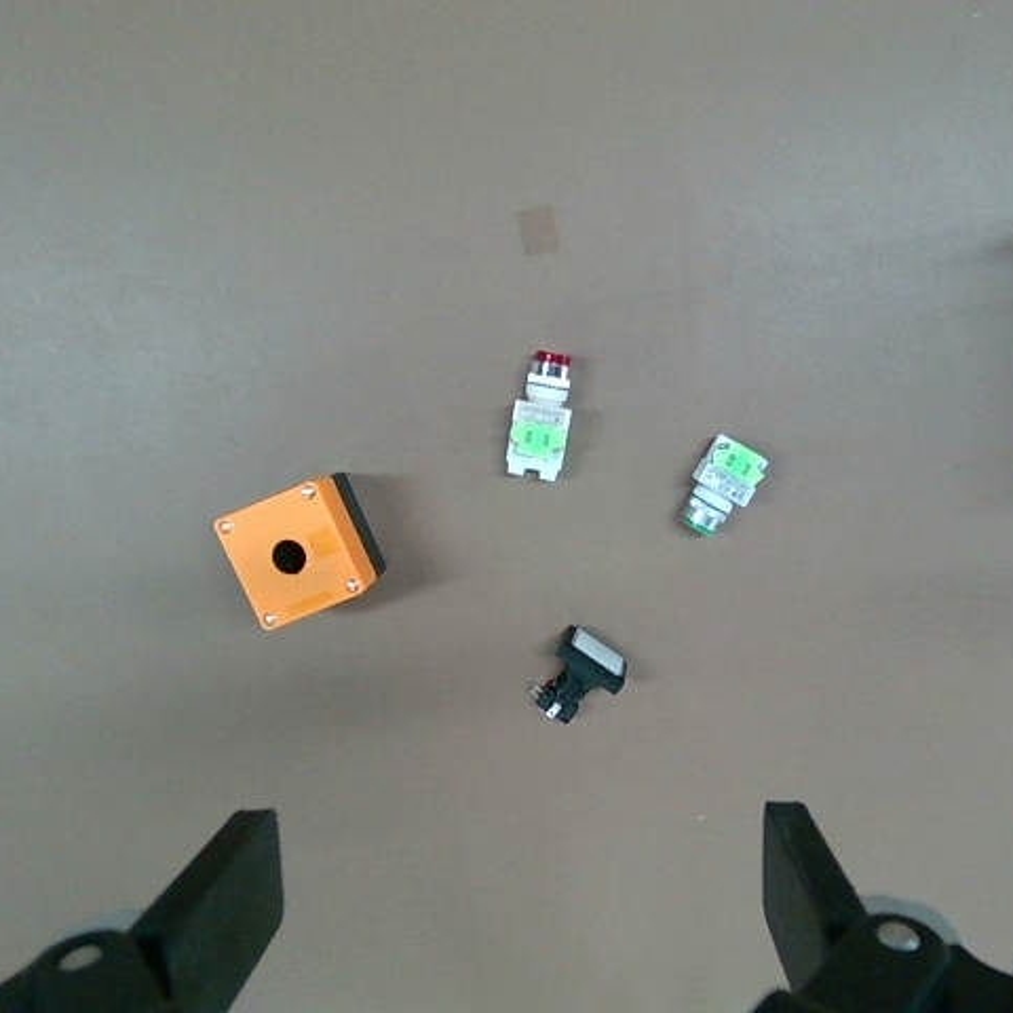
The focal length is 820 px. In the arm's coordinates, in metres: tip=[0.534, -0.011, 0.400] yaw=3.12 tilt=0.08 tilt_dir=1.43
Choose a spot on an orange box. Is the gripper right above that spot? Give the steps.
Orange box: at (302, 549)
Where the gripper would land: (569, 507)
Error right in the image ≈ -0.169 m
Error up in the image ≈ -0.016 m
Image right, in the arm's axes = (cos(yaw), sin(yaw)) = (cos(3.12), sin(3.12)) = (-1.000, 0.022)
Image up, in the arm's axes = (-sin(yaw), cos(yaw)) = (-0.022, -1.000)
Move = error right · image right + error up · image up = -0.169 · (-1.000, 0.022) + (-0.016) · (-0.022, -1.000) = (0.169, 0.012) m
New position = tip + move = (0.534, -0.011) + (0.169, 0.012) = (0.703, 0.001) m
Distance to move = √(0.169² + 0.012²) = 0.169 m
Lined up (within 0.02 m)? 0.169 ≥ 0.02, so no
